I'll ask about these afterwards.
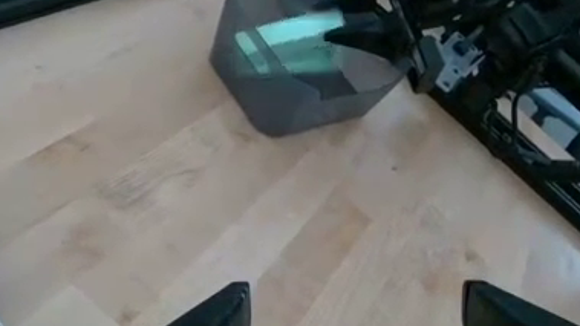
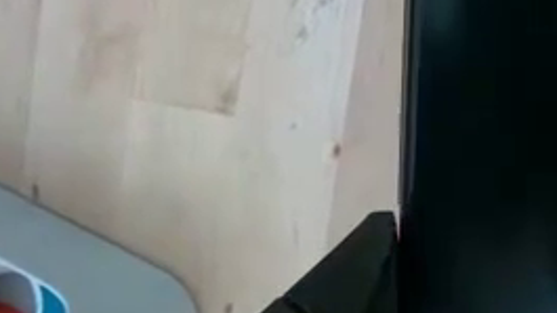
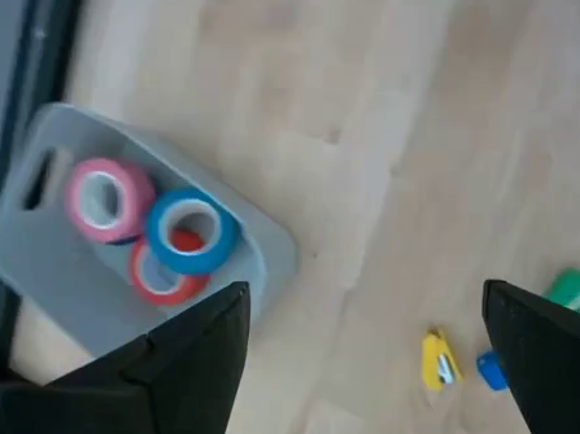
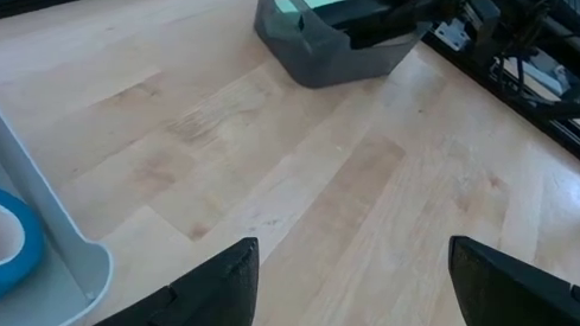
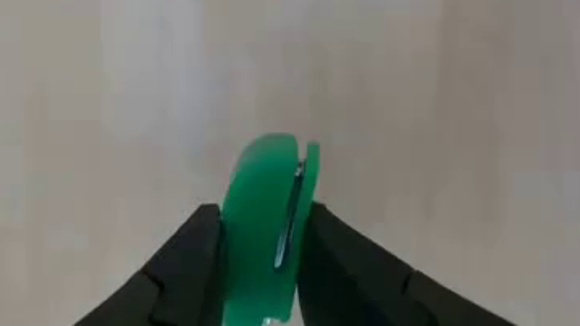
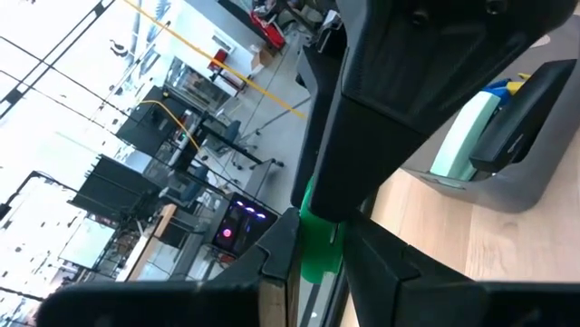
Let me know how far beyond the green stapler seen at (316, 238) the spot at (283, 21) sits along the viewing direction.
4.083 m more distance.

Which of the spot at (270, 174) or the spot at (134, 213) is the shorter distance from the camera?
I'd say the spot at (134, 213).

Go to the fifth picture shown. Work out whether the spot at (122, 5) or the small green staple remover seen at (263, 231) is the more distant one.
The spot at (122, 5) is deeper.

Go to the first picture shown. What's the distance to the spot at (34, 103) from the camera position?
Maybe 0.402 m.

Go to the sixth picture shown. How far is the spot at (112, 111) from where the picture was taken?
Somewhere near 3.200 m.

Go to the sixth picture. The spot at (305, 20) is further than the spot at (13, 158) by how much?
by 1.481 m

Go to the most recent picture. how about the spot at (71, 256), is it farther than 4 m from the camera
Nope

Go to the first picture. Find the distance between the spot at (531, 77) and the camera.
Somewhere near 0.652 m.

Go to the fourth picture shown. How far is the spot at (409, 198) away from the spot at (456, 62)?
Just about 0.350 m.

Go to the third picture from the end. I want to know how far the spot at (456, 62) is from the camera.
Looks like 0.628 m.

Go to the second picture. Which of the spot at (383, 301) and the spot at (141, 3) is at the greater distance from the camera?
The spot at (141, 3), it's more distant.

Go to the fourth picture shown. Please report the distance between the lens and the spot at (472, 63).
Roughly 0.618 m.

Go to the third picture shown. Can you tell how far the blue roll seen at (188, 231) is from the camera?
Somewhere near 0.340 m.

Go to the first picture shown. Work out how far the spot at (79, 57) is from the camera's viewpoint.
Somewhere near 0.452 m.

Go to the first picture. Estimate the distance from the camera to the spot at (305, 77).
The camera is 0.488 m from the spot at (305, 77).

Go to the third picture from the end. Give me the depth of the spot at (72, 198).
0.268 m or so.

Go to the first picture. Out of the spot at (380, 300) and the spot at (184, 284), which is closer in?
The spot at (184, 284).

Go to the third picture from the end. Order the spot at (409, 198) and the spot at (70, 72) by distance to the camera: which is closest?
The spot at (70, 72), it seems.

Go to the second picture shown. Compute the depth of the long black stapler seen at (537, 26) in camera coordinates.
0.077 m, roughly.

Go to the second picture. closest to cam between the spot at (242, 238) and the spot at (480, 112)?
The spot at (480, 112).

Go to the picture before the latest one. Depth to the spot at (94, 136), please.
I'd say 0.143 m.

